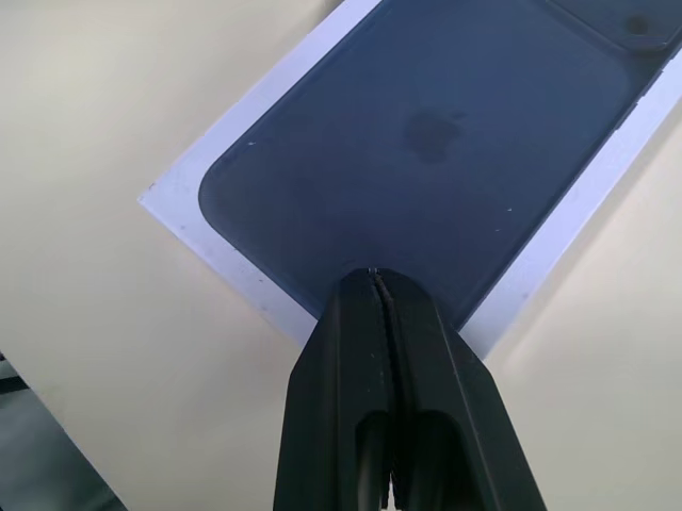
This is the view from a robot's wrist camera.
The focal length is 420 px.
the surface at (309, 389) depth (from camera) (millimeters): 62
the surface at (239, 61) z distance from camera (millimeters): 131
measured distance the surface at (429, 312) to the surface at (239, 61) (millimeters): 103
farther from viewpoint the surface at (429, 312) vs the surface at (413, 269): surface at (413, 269)
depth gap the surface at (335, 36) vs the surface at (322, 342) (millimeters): 44
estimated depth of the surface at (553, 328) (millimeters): 109
